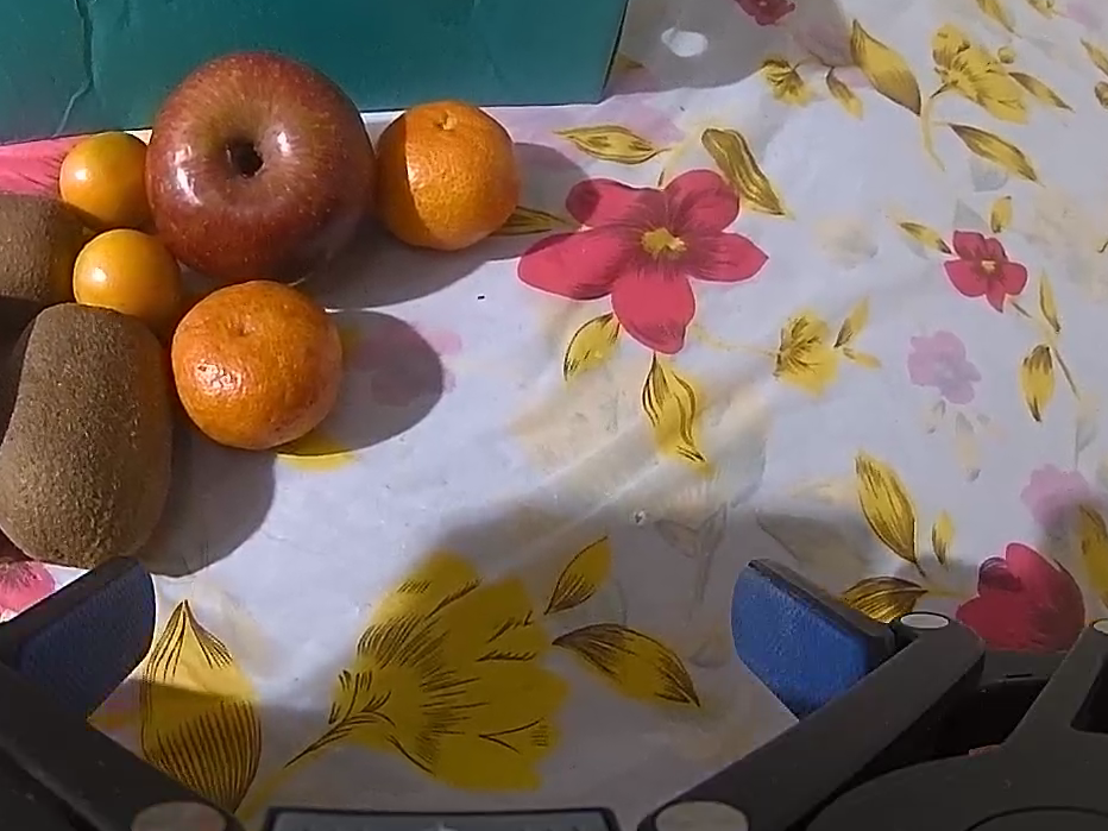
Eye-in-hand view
[request] Say the tangerine at pixel (x=252, y=353) is blown rightward. Does it drift toward the edge or the middle of the image?
1) the middle 2) the edge
[reply] 1) the middle
[request] Once the picture is rotated 180 degrees, which would have the larger top-origin y pixel value, the tangerine at pixel (x=252, y=353) or the apple at pixel (x=259, y=161)?
1) the tangerine 2) the apple
[reply] 2) the apple
[request] If a horizontal line swept up the image from its bottom edge, which would it touch first, the tangerine at pixel (x=252, y=353) or the apple at pixel (x=259, y=161)?
1) the tangerine 2) the apple
[reply] 1) the tangerine
[request] To reach the apple at pixel (x=259, y=161) from the image centre, should the gripper move away from or towards the image's right edge?
1) away from 2) towards
[reply] 1) away from
